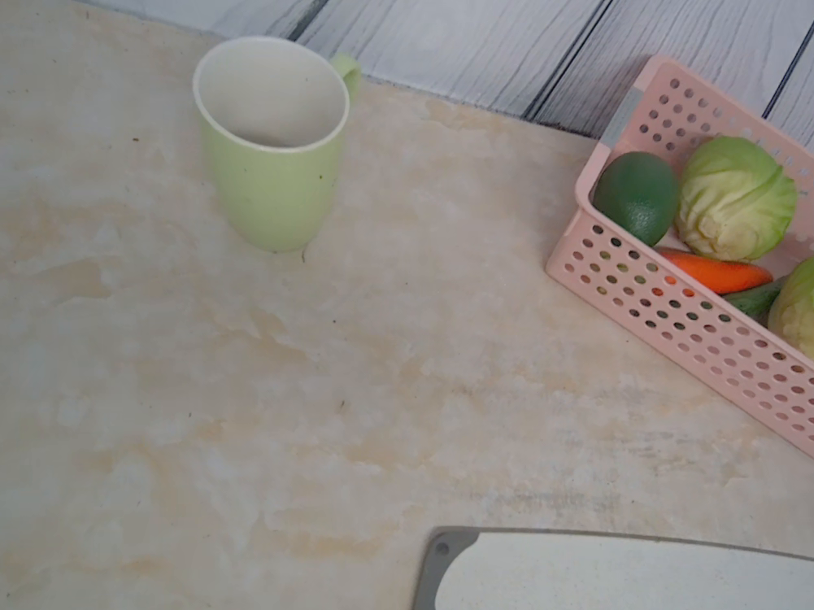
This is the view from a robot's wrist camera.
(1) If objects are stored in an array ordered by image column, with index 0 at the left, which gets the last index: the avocado or the mug?
Solution: The avocado
(2) If the mug were shoved straight toward the avocado, which way would it slide in the camera's view, right or left?
Solution: Right
